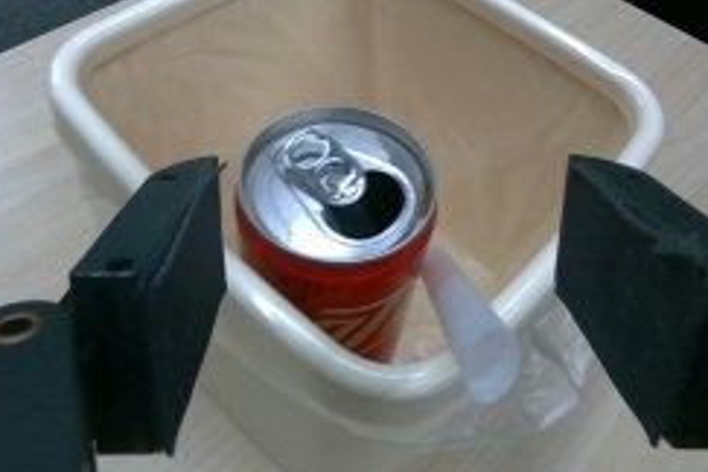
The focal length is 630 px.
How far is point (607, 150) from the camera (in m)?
0.232
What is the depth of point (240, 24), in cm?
25.3
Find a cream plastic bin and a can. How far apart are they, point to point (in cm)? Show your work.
Cream plastic bin: at (336, 21), depth ≈ 28.6 cm
Can: at (336, 187), depth ≈ 17.2 cm
Difference across the image ≈ 7.0 cm
Depth difference = 28.6 - 17.2 = 11.4 cm
Straight-line distance = √(difference across the image² + depth difference²) = √(7.0² + 11.4²) = 13.4 cm
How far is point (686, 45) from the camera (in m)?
0.484
